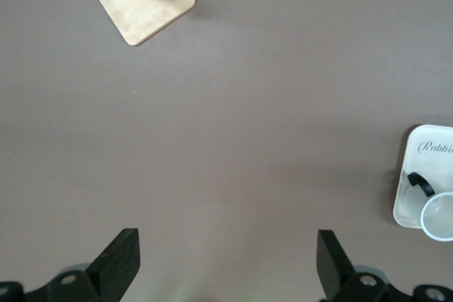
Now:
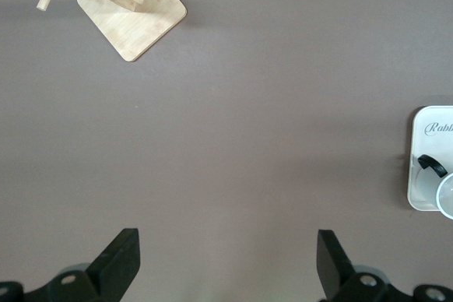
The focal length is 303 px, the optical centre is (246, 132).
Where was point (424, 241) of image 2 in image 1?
[404, 256]
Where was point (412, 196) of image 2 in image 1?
[397, 211]
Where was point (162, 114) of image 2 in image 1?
[159, 101]
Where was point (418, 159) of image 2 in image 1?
[408, 176]
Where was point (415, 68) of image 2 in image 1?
[416, 86]
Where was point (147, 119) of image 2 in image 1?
[144, 105]
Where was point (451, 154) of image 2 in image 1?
[441, 175]
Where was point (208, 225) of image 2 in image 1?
[193, 217]
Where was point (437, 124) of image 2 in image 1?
[430, 143]
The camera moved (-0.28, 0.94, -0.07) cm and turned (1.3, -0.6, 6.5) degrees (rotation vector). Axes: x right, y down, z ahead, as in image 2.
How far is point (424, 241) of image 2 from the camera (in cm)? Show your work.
Same point in image 1: (404, 256)
Lens distortion: small
Without the rotation = (404, 256) rotated by (-1.3, 0.6, -6.5) degrees = (423, 246)
Disparity in y = 246 - 241 = 5 px, too small to triangulate
Estimated depth: about 64.8 cm
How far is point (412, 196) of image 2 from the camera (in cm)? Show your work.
Same point in image 1: (397, 211)
Lens distortion: small
Without the rotation = (397, 211) rotated by (-1.3, 0.6, -6.5) degrees = (410, 201)
Disparity in y = 201 - 196 = 5 px, too small to triangulate
Estimated depth: about 62.4 cm
